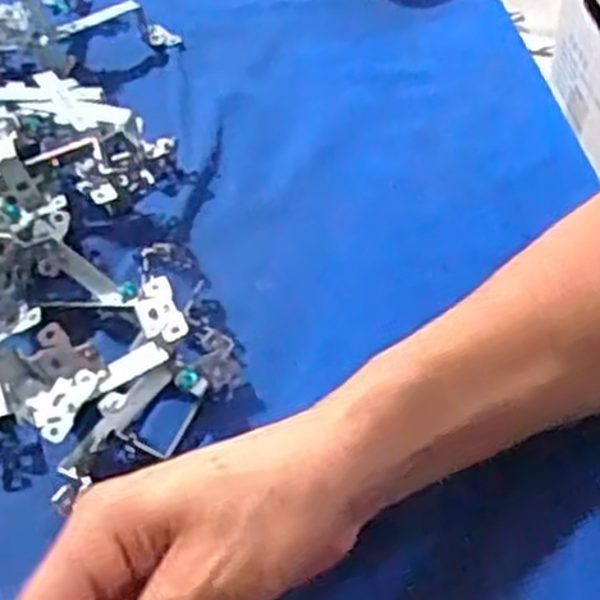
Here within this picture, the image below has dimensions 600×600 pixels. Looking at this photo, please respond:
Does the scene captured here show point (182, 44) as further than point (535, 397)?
Yes

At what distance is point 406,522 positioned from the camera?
37.9 cm

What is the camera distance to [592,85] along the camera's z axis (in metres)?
1.204

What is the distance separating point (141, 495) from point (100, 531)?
0.056 ft

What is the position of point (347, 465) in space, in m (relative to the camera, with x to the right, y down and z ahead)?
(0.018, 0.060, 0.322)

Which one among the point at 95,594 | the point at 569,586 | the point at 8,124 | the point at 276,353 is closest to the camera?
the point at 95,594

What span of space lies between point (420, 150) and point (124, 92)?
0.614ft

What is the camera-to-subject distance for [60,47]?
1.903ft

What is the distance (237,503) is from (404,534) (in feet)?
0.337

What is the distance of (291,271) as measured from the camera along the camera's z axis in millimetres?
494

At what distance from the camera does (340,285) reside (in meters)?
0.491

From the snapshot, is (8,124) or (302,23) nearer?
(8,124)

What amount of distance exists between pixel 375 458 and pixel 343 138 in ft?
0.943

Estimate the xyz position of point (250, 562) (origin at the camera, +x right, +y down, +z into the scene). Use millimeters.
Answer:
(-16, 88, 298)

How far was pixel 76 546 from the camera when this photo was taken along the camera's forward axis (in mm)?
300

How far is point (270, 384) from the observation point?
441 mm

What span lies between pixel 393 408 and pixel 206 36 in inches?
14.99

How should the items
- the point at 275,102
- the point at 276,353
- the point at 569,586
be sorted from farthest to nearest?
the point at 275,102
the point at 276,353
the point at 569,586

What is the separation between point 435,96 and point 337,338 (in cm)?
21.5

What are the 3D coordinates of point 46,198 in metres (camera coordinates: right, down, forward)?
(-0.131, -0.052, 0.488)

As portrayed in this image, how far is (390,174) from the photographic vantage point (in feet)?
1.798

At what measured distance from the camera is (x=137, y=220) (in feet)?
1.662

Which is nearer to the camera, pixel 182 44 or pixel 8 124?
pixel 8 124
